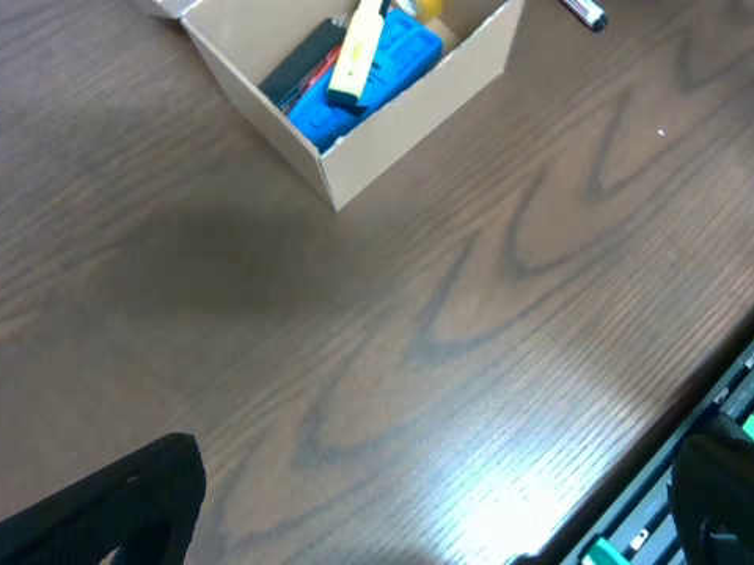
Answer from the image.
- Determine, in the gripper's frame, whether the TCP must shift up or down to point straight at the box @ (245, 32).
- Shift up.
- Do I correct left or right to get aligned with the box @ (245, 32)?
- Left.
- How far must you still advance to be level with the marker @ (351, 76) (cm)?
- It's 34.4 cm.
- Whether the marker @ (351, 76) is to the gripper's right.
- No.
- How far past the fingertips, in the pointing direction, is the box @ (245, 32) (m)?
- The box @ (245, 32) is 0.349 m ahead.
